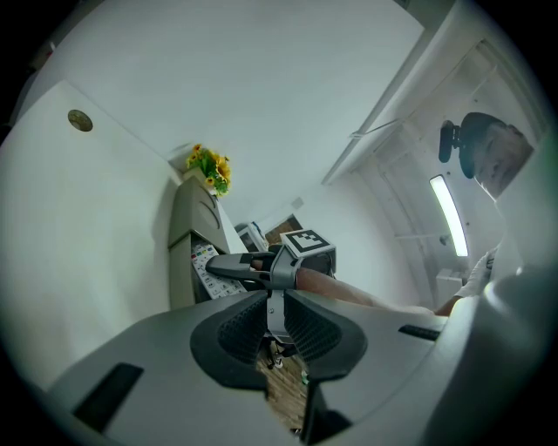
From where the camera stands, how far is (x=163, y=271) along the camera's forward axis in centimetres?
15.9

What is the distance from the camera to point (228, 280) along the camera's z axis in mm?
188

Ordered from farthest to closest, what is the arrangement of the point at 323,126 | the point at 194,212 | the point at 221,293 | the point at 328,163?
the point at 328,163
the point at 323,126
the point at 194,212
the point at 221,293

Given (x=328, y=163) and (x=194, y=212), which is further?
(x=328, y=163)

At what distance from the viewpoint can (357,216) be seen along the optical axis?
237.1 cm

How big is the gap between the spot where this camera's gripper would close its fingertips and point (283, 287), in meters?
0.050

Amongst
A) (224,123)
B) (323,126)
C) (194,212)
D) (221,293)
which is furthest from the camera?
(323,126)

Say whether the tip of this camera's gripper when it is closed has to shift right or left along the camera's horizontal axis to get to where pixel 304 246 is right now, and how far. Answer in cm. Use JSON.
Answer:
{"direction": "right", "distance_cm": 2.9}

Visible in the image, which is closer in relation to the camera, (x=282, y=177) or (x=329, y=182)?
(x=282, y=177)

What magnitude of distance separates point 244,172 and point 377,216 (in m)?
2.814

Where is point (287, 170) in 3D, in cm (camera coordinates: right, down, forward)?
(7.6, -44.5, 103.1)

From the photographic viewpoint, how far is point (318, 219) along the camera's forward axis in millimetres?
2367

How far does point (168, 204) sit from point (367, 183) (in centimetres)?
314.0

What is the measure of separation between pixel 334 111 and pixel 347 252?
2295 mm

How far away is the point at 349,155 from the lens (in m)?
1.392

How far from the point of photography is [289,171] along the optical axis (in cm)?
108.0

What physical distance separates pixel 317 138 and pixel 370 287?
2847 mm

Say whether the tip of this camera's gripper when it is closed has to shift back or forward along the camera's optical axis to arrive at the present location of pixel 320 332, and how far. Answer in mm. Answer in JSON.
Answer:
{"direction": "back", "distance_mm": 46}

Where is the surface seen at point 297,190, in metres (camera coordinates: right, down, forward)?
(0.280, -0.487, 1.825)

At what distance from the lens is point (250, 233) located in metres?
1.522

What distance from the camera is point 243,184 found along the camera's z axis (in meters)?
0.834

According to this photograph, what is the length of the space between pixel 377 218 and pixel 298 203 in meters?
1.700

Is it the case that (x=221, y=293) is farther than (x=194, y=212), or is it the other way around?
(x=194, y=212)

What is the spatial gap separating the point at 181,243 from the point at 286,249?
0.172 m

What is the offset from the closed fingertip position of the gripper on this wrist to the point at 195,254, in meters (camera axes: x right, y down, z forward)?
(-0.153, 0.000, 0.099)

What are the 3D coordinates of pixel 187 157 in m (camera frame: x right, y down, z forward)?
(-0.331, -0.246, 0.394)

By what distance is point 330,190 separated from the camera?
95.45 inches
